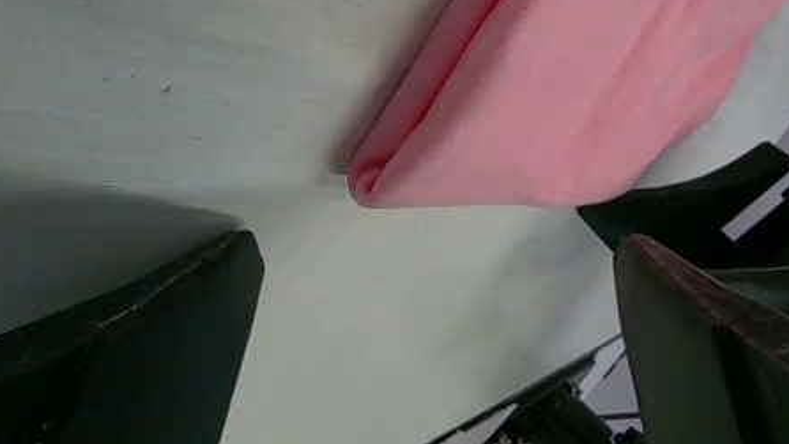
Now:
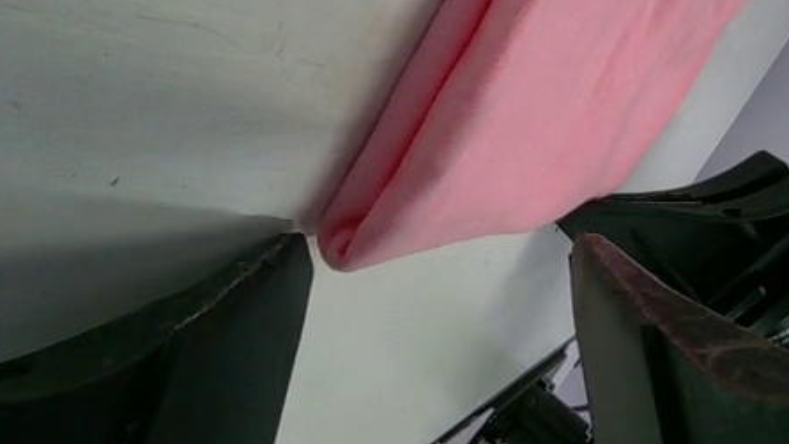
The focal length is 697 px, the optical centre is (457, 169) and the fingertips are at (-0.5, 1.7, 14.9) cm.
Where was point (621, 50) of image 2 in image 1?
[654, 27]
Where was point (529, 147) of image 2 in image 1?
[558, 112]
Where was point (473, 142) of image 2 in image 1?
[501, 91]
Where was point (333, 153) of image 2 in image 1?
[367, 93]
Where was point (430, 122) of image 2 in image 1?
[461, 68]
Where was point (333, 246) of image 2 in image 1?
[361, 183]
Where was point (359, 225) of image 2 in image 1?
[387, 163]
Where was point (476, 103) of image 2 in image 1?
[507, 47]
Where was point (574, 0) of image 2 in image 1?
out of view
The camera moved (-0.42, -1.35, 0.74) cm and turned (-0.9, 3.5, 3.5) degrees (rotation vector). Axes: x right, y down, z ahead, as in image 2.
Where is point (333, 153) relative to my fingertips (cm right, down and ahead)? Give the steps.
In image 1: (367, 93)
Lens distortion: small
With the camera's turn undone = (367, 93) rotated by (0.9, -3.5, -3.5) degrees = (318, 88)
Parallax in y = 88 - 153 = -65 px
Pixels from centre = 88 - 169 = -81 px
Depth = (focal length * move down - pixels from centre * move ahead) / parallax = (697 * (-1.35) - (-81) * 0.74) / (-65) = (-940.95 - (-59.94)) / (-65) = -881.01 / (-65) = 13.6 cm
Right of the camera = (x - centre x) * depth / focal length = (333 - 457) * 13.6 / 697 = -2.4 cm
Down from the camera = (y - centre y) * depth / focal length = (153 - 169) * 13.6 / 697 = -0.3 cm
From the fingertips = (right, down, depth) - fingertips = (-2.4, -0.3, 13.6) - (-0.5, 1.7, 14.9) = (-1.9, -2.0, -1.3) cm
Would closing now pinch that exact spot? no
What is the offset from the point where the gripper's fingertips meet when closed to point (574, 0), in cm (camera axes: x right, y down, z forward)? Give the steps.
In image 1: out of view, so can't triangulate
Estimated depth ~ 15.7 cm
Right of the camera = (x - centre x) * depth / focal length = (574 - 457) * 15.7 / 697 = 2.6 cm
Down from the camera = (y - centre y) * depth / focal length = (0 - 169) * 15.7 / 697 = -3.8 cm
From the fingertips = (right, down, depth) - fingertips = (2.6, -3.8, 15.7) - (-0.5, 1.7, 14.9) = (3.1, -5.5, 0.8) cm
Would closing now pinch that exact spot? no
